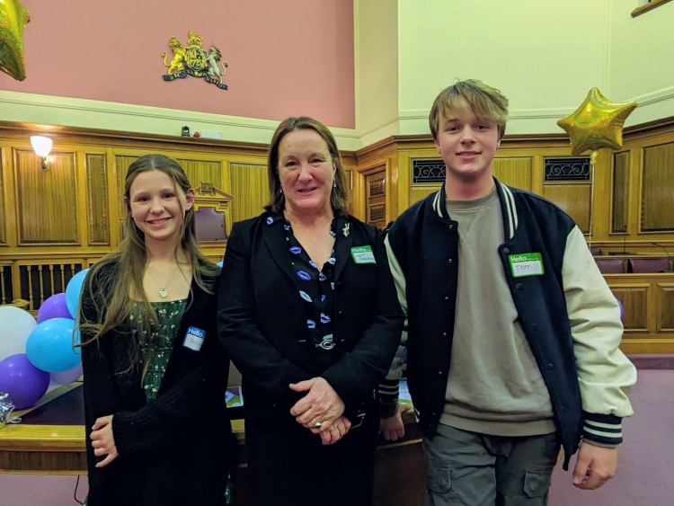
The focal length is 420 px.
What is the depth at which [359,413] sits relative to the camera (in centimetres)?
108

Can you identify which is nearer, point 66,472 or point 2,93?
point 66,472

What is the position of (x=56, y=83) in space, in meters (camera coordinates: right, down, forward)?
(-3.95, -2.39, 5.84)

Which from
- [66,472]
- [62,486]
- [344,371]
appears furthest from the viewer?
[62,486]

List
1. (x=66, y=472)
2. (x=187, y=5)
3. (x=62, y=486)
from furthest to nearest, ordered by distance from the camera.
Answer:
(x=187, y=5), (x=62, y=486), (x=66, y=472)

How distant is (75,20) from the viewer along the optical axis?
592 centimetres

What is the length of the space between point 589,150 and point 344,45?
460 cm

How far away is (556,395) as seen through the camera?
1.03 m

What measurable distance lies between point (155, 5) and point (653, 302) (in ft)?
25.5

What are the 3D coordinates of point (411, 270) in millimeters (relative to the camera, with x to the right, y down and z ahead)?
(213, 52, 1192)

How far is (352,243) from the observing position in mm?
1149

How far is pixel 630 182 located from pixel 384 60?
14.7ft

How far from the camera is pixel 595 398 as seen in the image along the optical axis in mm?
1026

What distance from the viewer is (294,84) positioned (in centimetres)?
741

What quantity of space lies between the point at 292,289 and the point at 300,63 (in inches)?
287

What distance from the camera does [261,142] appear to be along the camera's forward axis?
713 centimetres

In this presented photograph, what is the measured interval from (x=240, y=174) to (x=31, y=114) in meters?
2.94

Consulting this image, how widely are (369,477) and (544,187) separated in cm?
681

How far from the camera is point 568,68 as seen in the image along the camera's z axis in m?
6.71

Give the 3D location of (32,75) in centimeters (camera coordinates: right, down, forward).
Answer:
(-417, -243, 570)

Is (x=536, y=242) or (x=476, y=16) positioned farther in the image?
(x=476, y=16)

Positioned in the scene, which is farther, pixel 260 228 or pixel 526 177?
pixel 526 177

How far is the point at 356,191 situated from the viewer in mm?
7801
